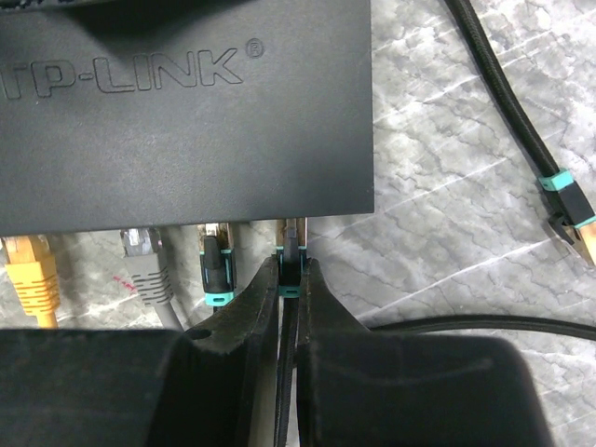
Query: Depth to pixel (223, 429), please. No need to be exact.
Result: I'd say 5 centimetres.
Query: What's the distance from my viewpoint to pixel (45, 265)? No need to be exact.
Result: Its depth is about 14 centimetres.
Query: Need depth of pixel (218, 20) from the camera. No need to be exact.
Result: It's roughly 11 centimetres from the lens.
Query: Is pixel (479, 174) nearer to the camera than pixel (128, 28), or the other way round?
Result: The closer one is pixel (128, 28).
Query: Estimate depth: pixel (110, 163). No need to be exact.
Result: It's roughly 11 centimetres from the lens.
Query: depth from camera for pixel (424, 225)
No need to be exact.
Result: Its depth is about 15 centimetres.
